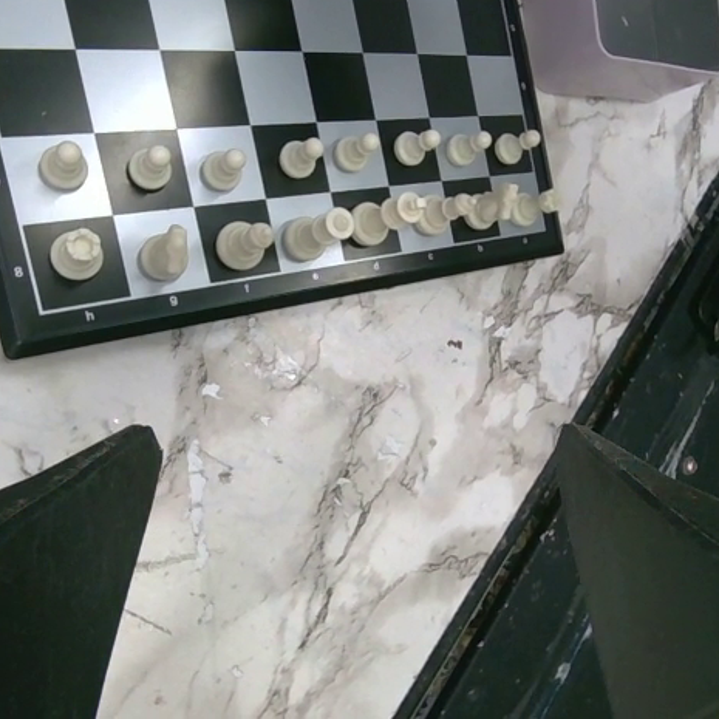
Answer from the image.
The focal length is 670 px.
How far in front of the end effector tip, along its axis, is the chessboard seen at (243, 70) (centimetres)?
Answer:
19.5cm
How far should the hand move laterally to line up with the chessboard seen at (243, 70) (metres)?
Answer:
Left: 0.053m
